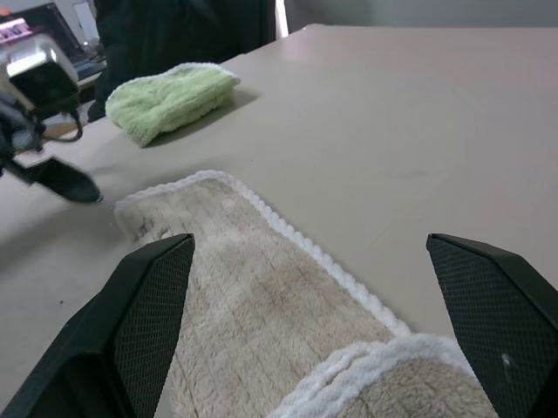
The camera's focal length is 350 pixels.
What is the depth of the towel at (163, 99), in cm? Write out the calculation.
True size ~ 16.2 cm
Edges: (116, 124), (223, 69)
Size in pixels = sqrt((223 - 116)**2 + (124 - 69)**2) = 120 px
Depth = focal length * true size / size in pixels = 350 * 16.2 / 120 = 47.2 cm
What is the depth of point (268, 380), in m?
0.15
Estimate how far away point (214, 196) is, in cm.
28.6
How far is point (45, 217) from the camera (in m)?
0.33
